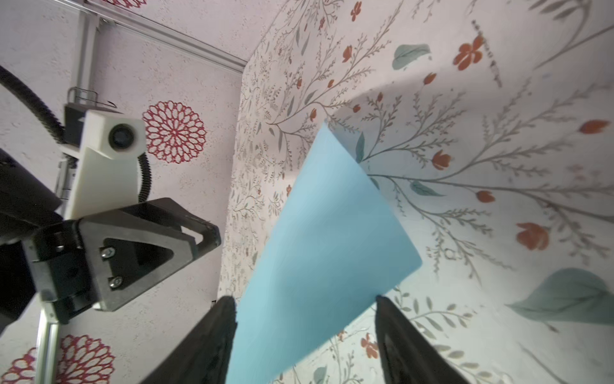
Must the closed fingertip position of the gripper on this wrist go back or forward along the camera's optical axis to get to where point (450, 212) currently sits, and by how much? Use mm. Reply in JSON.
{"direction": "forward", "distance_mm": 34}

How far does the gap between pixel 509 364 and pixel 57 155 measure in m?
0.804

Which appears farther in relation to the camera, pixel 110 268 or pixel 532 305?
pixel 110 268

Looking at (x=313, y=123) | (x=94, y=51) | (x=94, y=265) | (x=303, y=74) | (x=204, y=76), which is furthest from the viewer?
(x=204, y=76)

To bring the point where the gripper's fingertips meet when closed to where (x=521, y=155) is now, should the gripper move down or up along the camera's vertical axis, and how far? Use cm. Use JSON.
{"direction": "up", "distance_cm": 6.5}

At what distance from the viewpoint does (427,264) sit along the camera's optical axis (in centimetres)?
13.7

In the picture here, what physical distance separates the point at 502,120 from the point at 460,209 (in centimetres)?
4.8

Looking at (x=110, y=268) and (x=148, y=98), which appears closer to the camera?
(x=110, y=268)

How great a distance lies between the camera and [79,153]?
0.524 feet

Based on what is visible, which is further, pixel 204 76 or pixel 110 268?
pixel 204 76

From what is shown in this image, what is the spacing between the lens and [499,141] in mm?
112

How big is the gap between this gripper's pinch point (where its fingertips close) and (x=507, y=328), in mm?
99

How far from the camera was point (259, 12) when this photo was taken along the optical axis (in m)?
0.492

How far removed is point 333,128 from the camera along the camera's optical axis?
0.775 ft

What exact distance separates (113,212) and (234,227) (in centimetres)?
40.4

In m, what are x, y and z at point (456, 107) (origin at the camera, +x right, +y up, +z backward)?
(0.093, 0.046, -0.131)

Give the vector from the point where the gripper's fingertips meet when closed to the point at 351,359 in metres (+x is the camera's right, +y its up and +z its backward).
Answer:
(0.040, -0.087, -0.088)

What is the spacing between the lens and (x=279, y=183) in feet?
1.130

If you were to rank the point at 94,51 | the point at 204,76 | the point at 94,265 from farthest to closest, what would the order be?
the point at 204,76, the point at 94,51, the point at 94,265

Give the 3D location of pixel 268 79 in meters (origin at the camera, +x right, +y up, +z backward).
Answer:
(-0.077, 0.206, -0.441)

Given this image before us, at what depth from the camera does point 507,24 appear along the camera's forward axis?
4.49 inches

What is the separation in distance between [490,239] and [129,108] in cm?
77.0

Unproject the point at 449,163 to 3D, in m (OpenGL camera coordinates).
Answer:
(0.089, 0.014, -0.132)

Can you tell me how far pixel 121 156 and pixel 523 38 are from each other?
27.1 centimetres

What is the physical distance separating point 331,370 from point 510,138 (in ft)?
0.725

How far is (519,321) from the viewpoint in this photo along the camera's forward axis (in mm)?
99

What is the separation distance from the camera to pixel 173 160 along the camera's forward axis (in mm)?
637
